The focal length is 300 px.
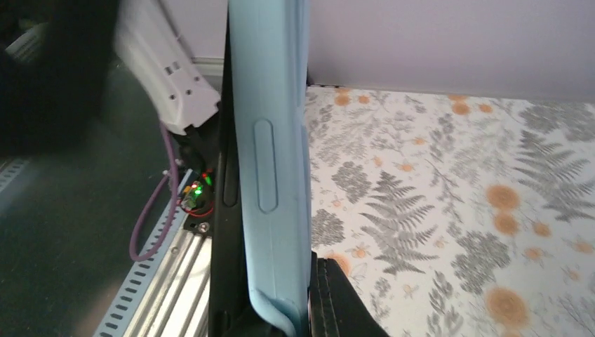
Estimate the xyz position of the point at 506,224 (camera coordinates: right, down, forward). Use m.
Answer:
(0.269, 0.069, 0.386)

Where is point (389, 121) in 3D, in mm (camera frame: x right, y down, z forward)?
(156, -85, 517)

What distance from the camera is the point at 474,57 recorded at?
0.530m

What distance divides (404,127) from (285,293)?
49.0 cm

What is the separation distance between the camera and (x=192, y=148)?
361 mm

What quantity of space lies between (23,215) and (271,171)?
2.109ft

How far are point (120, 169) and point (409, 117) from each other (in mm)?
516

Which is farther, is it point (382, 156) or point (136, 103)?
point (136, 103)

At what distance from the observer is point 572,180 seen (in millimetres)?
408

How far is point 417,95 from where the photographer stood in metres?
0.546

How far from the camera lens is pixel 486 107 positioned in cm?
50.6

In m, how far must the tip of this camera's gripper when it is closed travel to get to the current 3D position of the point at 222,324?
0.034

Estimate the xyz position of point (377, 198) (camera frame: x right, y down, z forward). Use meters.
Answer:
(0.113, 0.039, 0.435)

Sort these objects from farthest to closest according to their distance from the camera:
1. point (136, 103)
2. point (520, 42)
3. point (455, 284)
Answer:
1. point (136, 103)
2. point (520, 42)
3. point (455, 284)

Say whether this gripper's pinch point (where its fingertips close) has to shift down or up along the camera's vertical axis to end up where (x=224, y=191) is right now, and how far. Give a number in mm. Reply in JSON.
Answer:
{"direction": "up", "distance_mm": 29}

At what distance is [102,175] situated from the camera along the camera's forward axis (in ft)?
1.741

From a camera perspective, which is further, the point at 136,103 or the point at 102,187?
the point at 136,103

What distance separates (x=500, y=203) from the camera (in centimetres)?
40.3

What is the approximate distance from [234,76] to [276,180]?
0.021m

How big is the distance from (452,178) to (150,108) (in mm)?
582

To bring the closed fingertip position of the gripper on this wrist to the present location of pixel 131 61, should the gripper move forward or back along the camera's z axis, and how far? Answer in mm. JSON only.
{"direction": "forward", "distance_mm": 194}

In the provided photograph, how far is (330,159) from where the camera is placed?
1.607 feet

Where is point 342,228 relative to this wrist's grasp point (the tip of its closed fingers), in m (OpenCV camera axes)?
(0.058, 0.045, 0.320)

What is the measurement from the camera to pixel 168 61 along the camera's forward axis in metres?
0.303

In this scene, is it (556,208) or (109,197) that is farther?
(109,197)

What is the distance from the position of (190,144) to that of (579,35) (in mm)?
597

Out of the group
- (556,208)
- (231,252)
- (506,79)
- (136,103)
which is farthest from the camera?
(136,103)
